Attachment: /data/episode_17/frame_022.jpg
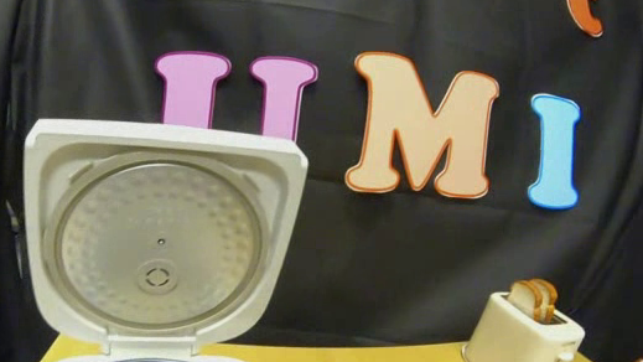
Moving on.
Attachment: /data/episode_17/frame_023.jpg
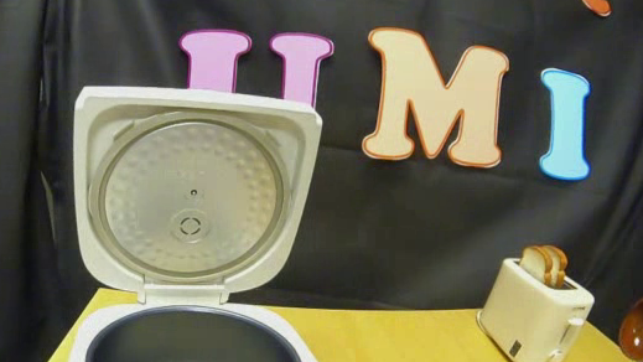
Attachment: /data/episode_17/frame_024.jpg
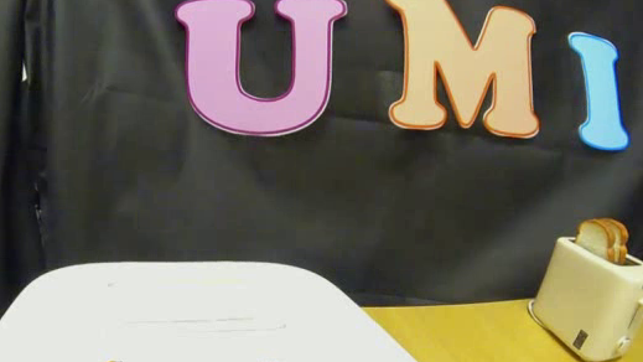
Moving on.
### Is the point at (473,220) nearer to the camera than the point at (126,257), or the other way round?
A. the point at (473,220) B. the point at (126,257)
B

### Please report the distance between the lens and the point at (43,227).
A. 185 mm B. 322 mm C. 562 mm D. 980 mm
C

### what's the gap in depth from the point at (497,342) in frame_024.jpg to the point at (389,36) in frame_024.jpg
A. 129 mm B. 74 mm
A

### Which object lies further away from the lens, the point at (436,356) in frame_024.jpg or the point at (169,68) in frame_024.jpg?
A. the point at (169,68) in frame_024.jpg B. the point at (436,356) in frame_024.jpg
A

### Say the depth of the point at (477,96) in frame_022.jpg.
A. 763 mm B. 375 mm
A

